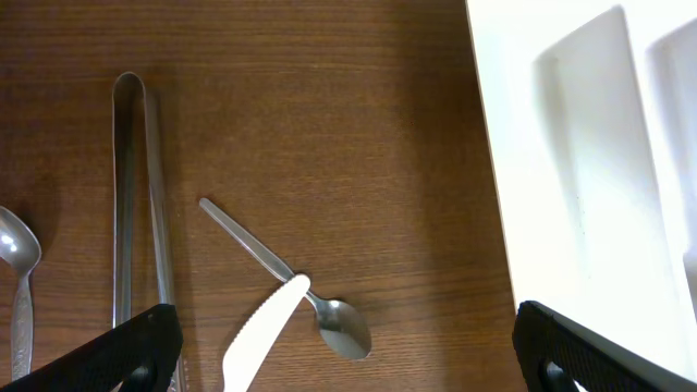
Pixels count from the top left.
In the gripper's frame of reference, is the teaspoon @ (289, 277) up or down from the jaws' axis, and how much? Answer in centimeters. The up/down offset of the teaspoon @ (289, 277) from the tool axis, in the end effector's frame, is 7.2 centimeters down.
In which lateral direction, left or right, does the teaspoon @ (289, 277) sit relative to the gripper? Left for the teaspoon @ (289, 277).
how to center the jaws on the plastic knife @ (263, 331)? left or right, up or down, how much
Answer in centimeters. Shift it 5.3 centimeters to the left and 9.9 centimeters down.
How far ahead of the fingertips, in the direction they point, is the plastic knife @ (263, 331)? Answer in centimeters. The plastic knife @ (263, 331): 8.9 centimeters.
